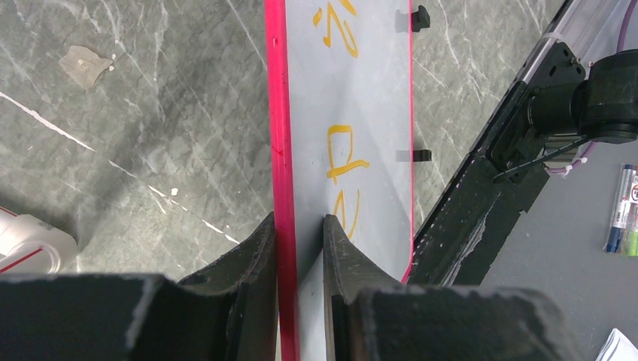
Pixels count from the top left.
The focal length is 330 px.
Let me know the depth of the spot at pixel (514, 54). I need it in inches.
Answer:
16.9 inches
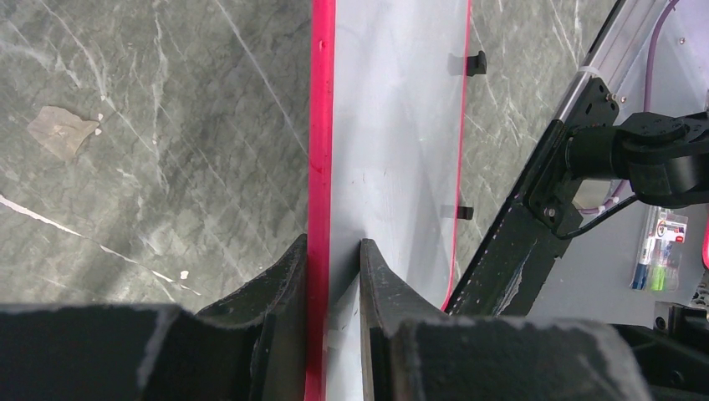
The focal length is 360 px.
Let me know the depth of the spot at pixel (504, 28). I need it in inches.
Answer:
15.6 inches
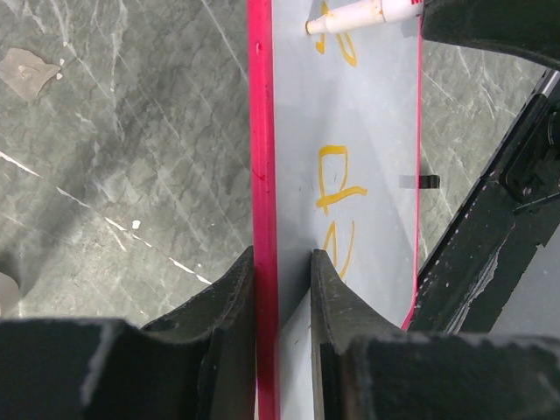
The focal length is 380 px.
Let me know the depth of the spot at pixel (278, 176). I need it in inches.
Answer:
4.7 inches
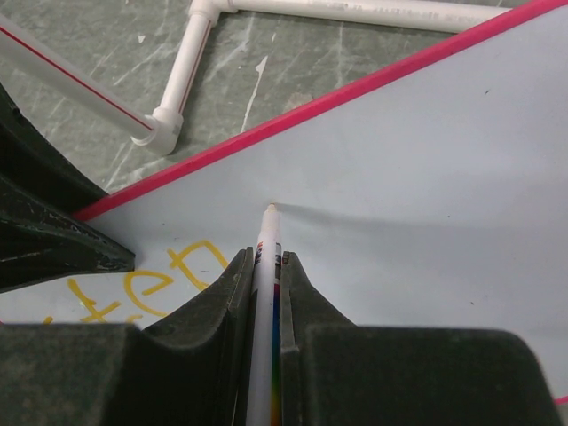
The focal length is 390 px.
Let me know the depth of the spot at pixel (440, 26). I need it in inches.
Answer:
14.4 inches
